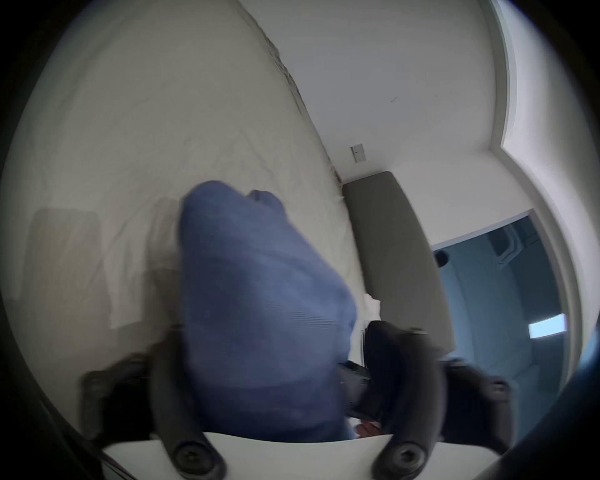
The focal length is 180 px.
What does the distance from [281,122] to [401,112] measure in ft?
4.198

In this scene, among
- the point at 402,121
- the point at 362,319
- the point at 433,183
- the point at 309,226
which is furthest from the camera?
the point at 433,183

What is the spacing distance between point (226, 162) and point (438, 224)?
55.03 inches

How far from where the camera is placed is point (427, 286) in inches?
32.92

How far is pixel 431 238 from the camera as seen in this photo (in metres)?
1.020

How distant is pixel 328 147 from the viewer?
1.288m

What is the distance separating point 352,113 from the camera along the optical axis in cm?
104.2

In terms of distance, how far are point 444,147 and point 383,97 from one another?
0.817 m

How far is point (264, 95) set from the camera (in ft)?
0.841

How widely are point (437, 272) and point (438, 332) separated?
0.351 metres

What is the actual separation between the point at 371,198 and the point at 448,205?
64.9cm

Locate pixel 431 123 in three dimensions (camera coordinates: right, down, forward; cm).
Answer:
(108.7, -97.4, 99.4)

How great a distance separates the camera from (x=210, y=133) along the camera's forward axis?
0.112 meters

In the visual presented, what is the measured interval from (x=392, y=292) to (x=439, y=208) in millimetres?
776

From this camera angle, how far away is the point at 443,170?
1.198 metres

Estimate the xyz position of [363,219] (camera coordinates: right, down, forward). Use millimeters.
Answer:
(473, -160, 1274)

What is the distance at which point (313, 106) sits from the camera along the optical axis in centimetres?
100.6

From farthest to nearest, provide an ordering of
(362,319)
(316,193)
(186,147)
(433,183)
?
(433,183)
(362,319)
(316,193)
(186,147)

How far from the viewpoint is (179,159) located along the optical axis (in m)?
0.082

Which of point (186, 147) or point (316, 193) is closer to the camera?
point (186, 147)

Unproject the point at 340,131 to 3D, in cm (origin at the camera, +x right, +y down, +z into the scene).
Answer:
(30.6, -83.5, 117.5)

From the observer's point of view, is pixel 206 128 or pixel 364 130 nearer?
pixel 206 128

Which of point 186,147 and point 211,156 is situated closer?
point 186,147
